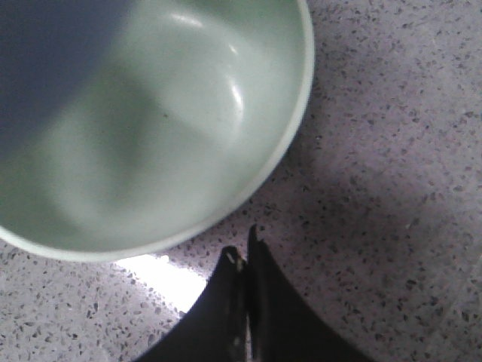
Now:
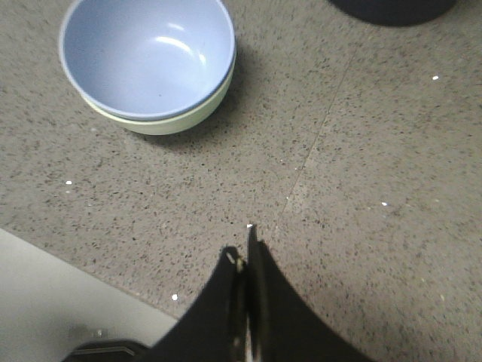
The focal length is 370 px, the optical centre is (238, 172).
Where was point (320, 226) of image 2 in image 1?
out of view
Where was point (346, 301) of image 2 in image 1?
out of view
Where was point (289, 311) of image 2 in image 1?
on the gripper
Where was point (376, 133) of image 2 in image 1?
out of view
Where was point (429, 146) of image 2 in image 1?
out of view
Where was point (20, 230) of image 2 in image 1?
out of view
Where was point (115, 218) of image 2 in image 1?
out of view
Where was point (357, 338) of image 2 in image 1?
out of view
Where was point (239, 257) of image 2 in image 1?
on the gripper
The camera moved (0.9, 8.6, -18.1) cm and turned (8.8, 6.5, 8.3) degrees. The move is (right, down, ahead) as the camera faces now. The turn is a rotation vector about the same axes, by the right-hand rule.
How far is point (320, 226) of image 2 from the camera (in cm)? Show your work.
In image 1: out of view, so can't triangulate
Depth ≈ 29.9 cm
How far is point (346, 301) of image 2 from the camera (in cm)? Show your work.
In image 1: out of view, so can't triangulate
Depth ≈ 27.6 cm
